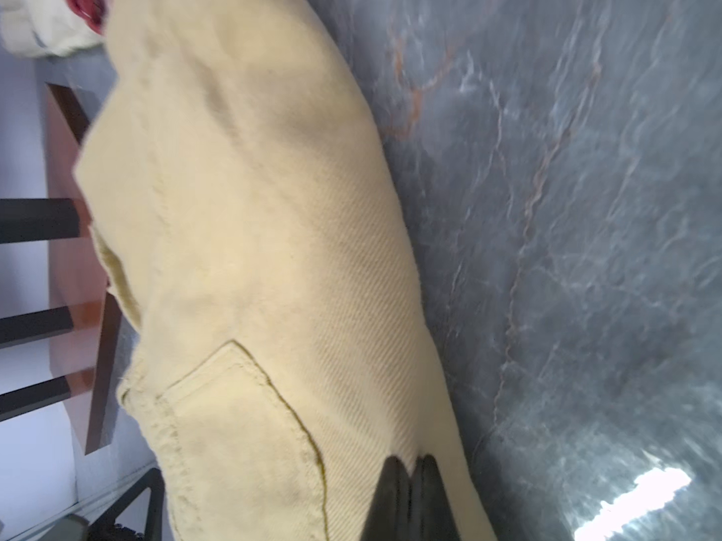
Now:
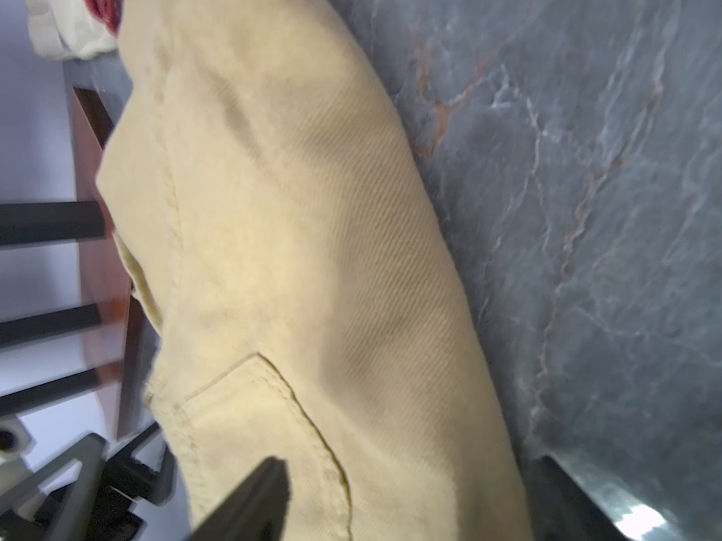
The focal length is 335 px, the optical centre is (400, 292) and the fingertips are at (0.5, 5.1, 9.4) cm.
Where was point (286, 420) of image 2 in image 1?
[264, 405]
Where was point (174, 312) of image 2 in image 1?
[156, 300]
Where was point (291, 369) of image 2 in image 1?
[264, 355]
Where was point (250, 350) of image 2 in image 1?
[226, 338]
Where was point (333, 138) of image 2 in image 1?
[308, 124]
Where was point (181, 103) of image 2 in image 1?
[166, 88]
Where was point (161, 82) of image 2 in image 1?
[148, 69]
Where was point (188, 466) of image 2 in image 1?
[170, 457]
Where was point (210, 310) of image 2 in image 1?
[193, 296]
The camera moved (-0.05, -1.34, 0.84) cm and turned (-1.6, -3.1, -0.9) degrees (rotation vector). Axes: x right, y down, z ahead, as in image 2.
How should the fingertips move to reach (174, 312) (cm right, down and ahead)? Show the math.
Same point in image 1: (156, 300)
Lens distortion: small
Without the rotation = (156, 300) rotated by (1.6, 3.1, 0.9) degrees = (183, 287)
Shift in y = 287 - 312 = -25 px
Pixels from centre = 287 - 292 = -5 px
Depth = (focal length * move down - pixels from centre * move ahead) / shift = (335 * (-1.34) - (-5) * 0.84) / (-25) = (-448.9 - (-4.2)) / (-25) = -444.7 / (-25) = 17.8 cm
Right of the camera = (x - centre x) * depth / focal length = (174 - 400) * 17.8 / 335 = -12.0 cm
Down from the camera = (y - centre y) * depth / focal length = (312 - 292) * 17.8 / 335 = 1.1 cm
Offset = (right, down, depth) - fingertips = (-12.0, 1.1, 17.8) - (0.5, 5.1, 9.4) = (-12.5, -4.0, 8.4) cm
Would the fingertips close on that exact spot? no
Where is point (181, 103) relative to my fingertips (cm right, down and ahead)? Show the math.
Same point in image 1: (166, 88)
Lens distortion: small, but non-square pixels can throw off triangulation
Depth: about 13.7 cm
Right of the camera: about -9.0 cm
Down from the camera: about -7.2 cm
Offset = (right, down, depth) - fingertips = (-9.0, -7.2, 13.7) - (0.5, 5.1, 9.4) = (-9.5, -12.3, 4.3) cm
Would the fingertips close on that exact spot? no
